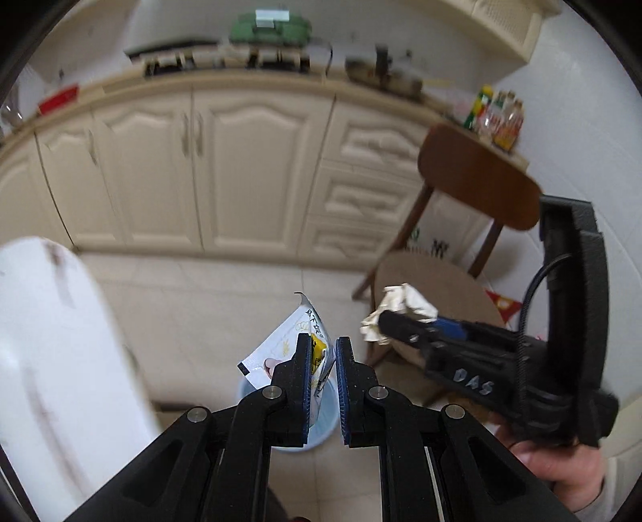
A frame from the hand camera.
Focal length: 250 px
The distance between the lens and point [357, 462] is 715 mm.
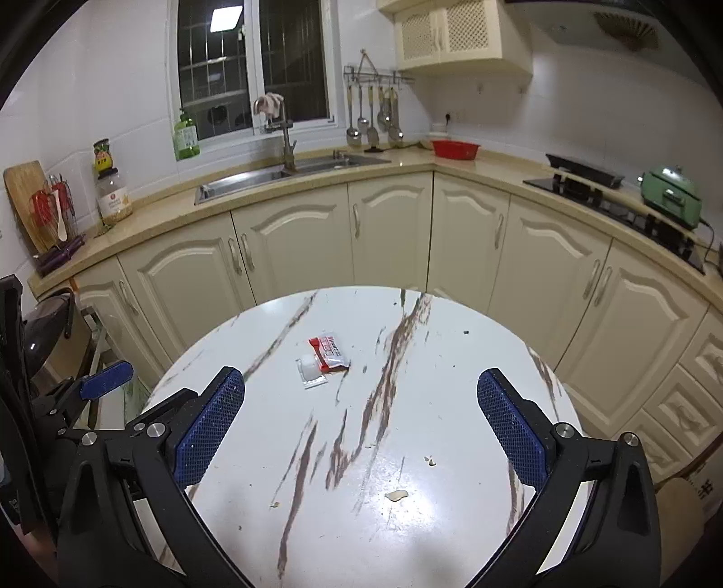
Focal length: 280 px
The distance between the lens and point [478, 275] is 1122 mm.
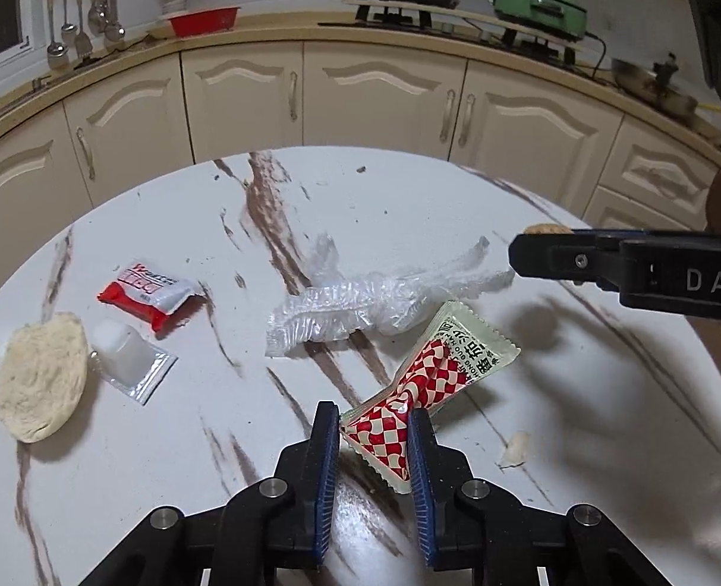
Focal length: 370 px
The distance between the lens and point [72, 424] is 154 mm.
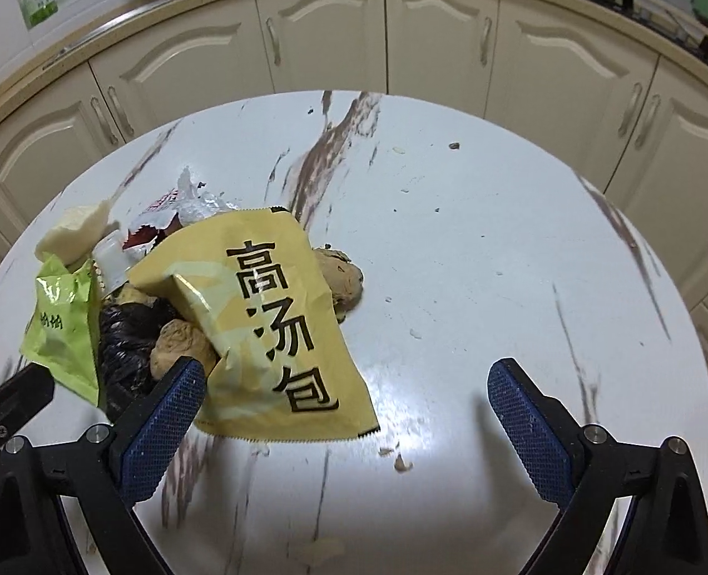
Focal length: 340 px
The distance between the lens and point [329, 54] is 845 mm.
